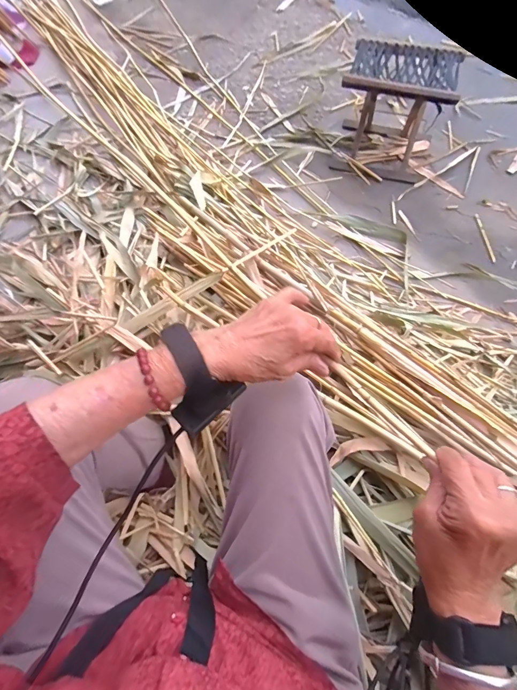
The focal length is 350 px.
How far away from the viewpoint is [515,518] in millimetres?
252

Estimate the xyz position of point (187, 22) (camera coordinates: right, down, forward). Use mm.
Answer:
(-299, -1350, 1478)

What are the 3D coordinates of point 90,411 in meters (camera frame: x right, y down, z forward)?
(-0.126, 0.050, 0.265)

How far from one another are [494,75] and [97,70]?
1.550 m

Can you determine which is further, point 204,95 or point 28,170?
point 204,95

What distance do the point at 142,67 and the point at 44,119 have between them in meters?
0.434

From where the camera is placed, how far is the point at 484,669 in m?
0.245

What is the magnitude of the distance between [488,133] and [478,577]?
4.815 feet

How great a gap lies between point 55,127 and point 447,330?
1.402 m

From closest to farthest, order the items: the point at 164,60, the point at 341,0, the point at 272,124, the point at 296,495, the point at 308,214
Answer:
the point at 296,495 < the point at 308,214 < the point at 272,124 < the point at 164,60 < the point at 341,0

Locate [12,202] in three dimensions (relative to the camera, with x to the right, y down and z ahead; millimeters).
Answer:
(-745, -432, 1069)

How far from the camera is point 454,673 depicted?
246 millimetres

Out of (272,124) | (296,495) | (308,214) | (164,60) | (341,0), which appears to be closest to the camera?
(296,495)

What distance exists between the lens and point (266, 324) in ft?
1.010

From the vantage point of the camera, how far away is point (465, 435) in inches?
22.01

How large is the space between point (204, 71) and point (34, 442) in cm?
158.7

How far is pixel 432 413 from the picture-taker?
0.582m

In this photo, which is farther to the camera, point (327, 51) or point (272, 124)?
point (327, 51)

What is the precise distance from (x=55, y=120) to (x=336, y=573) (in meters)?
1.539

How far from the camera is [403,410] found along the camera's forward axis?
0.590 meters

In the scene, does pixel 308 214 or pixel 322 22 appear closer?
pixel 308 214

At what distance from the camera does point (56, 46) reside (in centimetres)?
139.1

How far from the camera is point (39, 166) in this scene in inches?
45.05
